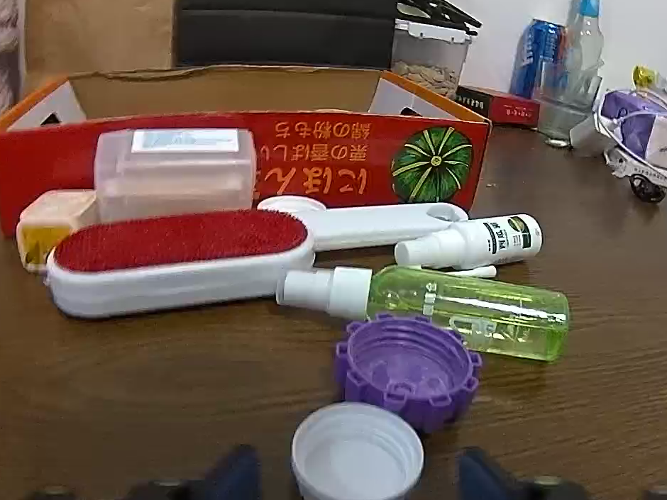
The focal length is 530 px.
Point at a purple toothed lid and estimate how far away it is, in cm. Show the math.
Location: (407, 378)
Opposite edges: (341, 341), (473, 397)
Span in the image = √((473 − 341)² + (397 − 341)²) = 143 px
Actual span ≈ 5.2 cm
Distance from the camera = focal length × actual span / span in the image = 530 × 5.2 / 143 = 19.3 cm
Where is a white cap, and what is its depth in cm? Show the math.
Location: (357, 474)
Opposite edges: (291, 459), (422, 470)
Span in the image = √((422 − 291)² + (470 − 459)²) = 131 px
Actual span ≈ 3.9 cm
Distance from the camera = focal length × actual span / span in the image = 530 × 3.9 / 131 = 15.8 cm
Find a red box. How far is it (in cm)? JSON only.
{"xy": [317, 180], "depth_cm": 32.4}
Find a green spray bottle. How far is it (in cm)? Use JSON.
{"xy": [464, 313], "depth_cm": 22.0}
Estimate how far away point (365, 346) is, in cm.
20.0
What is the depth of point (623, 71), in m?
0.771
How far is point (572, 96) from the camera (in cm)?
65.0
